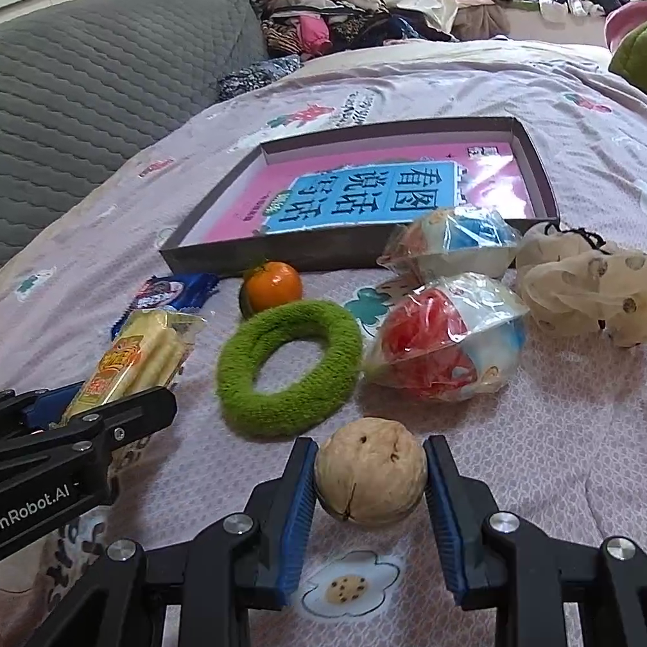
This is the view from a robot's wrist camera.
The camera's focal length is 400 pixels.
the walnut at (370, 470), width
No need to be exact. 0.03 m
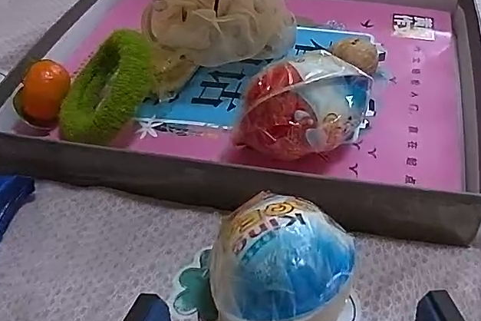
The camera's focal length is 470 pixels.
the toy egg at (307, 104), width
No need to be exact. 0.06 m
